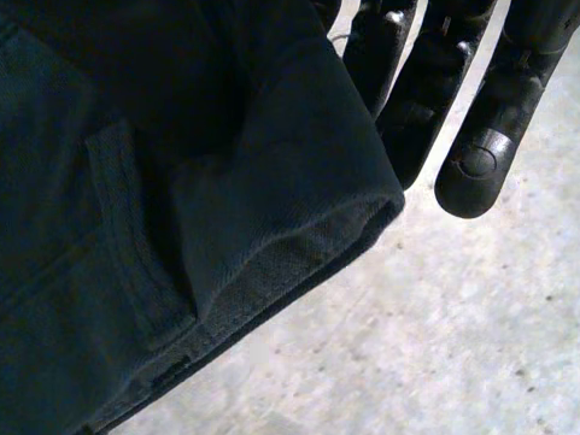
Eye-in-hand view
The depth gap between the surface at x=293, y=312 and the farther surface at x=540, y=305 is 8.7 centimeters.
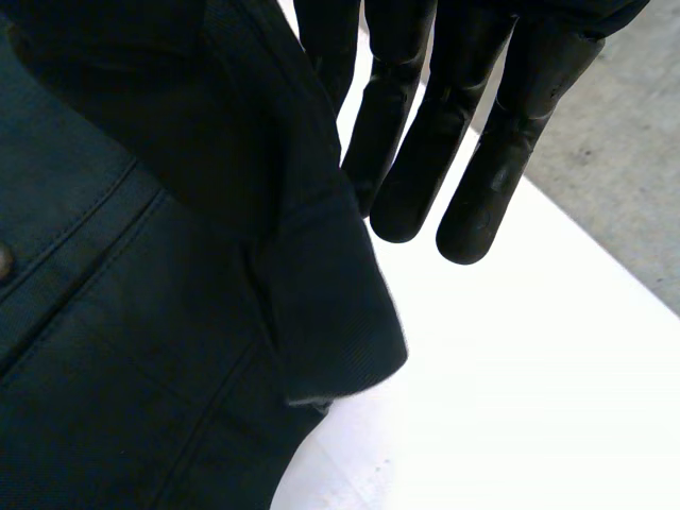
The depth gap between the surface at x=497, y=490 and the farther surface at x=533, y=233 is 27.9 centimeters.
